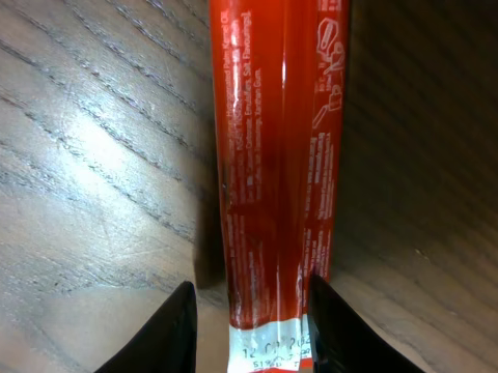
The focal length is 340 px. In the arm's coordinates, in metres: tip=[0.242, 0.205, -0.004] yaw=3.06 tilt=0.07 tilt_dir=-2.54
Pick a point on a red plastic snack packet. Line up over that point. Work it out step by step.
Red plastic snack packet: at (279, 39)
Spot straight below the gripper: (242, 308)
Error right in the image ≈ 0.007 m
Error up in the image ≈ 0.070 m
Image right, in the arm's axes = (cos(yaw), sin(yaw)) = (cos(3.06), sin(3.06)) = (-0.997, 0.082)
Image up, in the arm's axes = (-sin(yaw), cos(yaw)) = (-0.082, -0.997)
Move = error right * image right + error up * image up = 0.007 * (-0.997, 0.082) + 0.070 * (-0.082, -0.997) = (-0.013, -0.069) m
New position = tip + move = (0.242, 0.205) + (-0.013, -0.069) = (0.229, 0.136) m
Distance to move = sqrt((-0.013)^2 + (-0.069)^2) = 0.070 m
Lined up before the move (within 0.02 m)? 0.070 >= 0.02, so no
